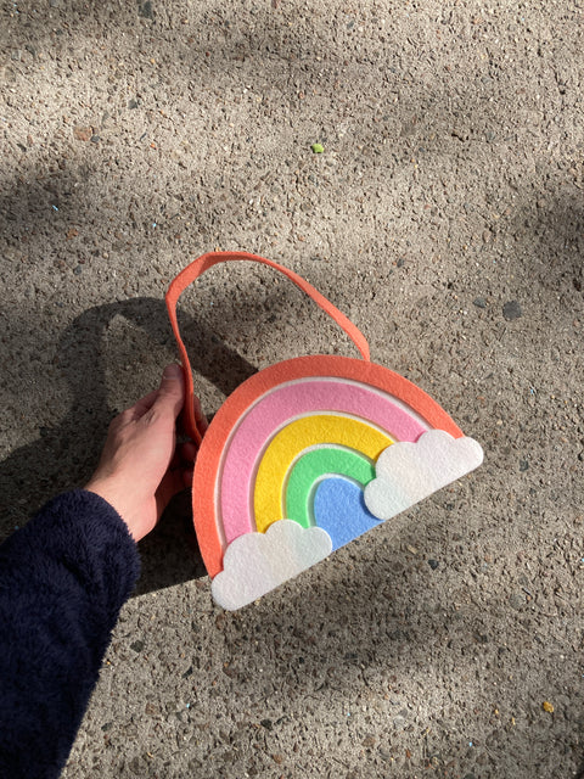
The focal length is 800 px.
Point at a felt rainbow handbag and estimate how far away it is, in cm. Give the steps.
Location: (308, 457)
Endpoints: (198, 539), (408, 381)
Apparent size = √((408 − 198)² + (539 − 381)²) = 263 px
Physical size ≈ 20.9 cm
Depth = focal length × physical size ÷ apparent size = 800 × 20.9 ÷ 263 = 63.6 cm
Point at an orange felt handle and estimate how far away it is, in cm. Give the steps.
Location: (192, 274)
Endpoints: (180, 349), (314, 289)
Apparent size = √((314 − 180)² + (349 − 289)²) = 147 px
Physical size ≈ 12.1 cm
Depth = focal length × physical size ÷ apparent size = 800 × 12.1 ÷ 147 = 65.9 cm
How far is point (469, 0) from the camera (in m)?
0.756
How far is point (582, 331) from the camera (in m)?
0.737
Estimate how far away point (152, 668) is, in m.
0.684
